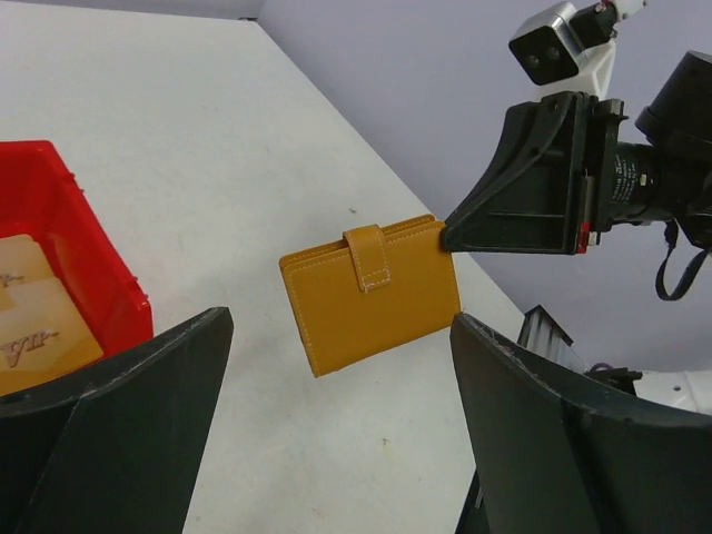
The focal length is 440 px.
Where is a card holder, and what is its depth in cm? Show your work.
Pixel: (373, 292)
Edge pixels: (295, 319), (451, 257)
Size in the image = √((451 − 295)² + (319 − 257)²) = 168 px
Physical size ≈ 10.3 cm
Depth = focal length × physical size / size in the image = 440 × 10.3 / 168 = 27.0 cm
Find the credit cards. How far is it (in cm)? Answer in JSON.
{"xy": [33, 328], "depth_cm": 28.7}
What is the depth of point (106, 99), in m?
0.449
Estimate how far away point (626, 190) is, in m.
0.282
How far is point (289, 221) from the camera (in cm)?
51.8
